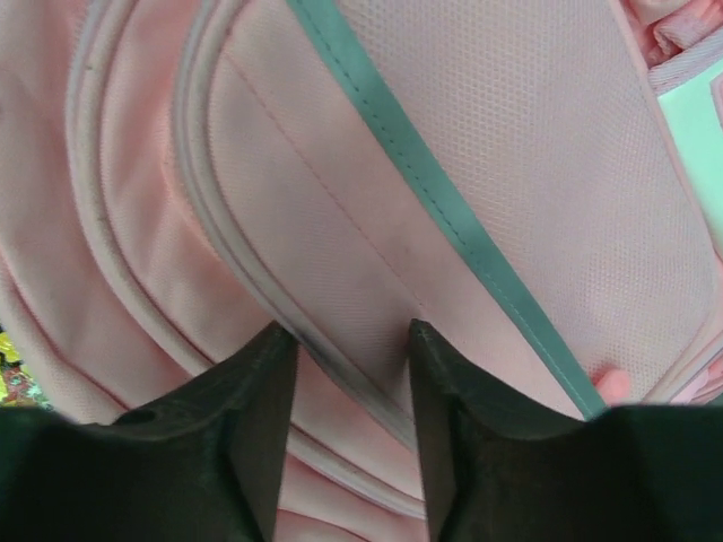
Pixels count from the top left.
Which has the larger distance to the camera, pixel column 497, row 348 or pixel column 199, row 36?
Farther: pixel column 497, row 348
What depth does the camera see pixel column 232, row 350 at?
14.0 cm from the camera.
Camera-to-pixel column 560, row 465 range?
That's 4.3 cm.
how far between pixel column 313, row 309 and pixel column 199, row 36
approx 7.2 cm
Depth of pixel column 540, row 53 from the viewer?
14.4 cm or so.
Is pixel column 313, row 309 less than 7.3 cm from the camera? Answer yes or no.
No
